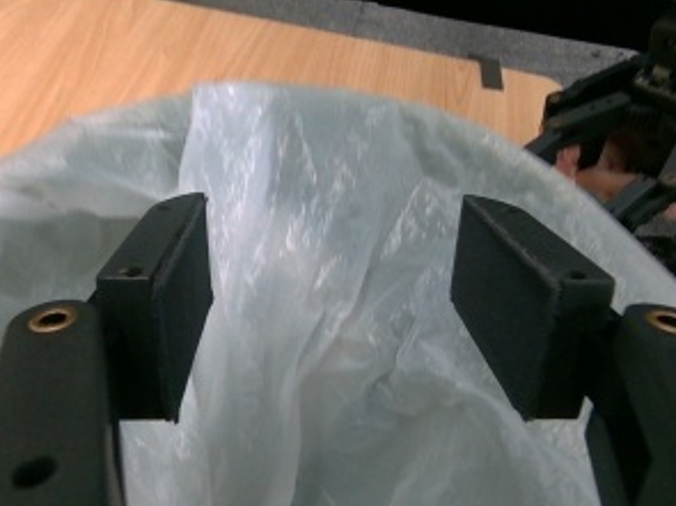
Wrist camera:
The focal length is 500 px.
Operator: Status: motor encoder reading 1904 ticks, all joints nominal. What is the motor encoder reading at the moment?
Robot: The motor encoder reads 1904 ticks.
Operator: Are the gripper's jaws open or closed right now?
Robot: Open, with a wide gap
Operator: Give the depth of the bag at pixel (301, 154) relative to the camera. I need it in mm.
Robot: 151
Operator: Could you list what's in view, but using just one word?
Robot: Liner, table, gripper, carpet: in one word, "workspace"
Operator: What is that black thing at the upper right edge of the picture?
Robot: Part of another black mechanical device
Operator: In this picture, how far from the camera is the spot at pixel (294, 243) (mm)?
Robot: 147
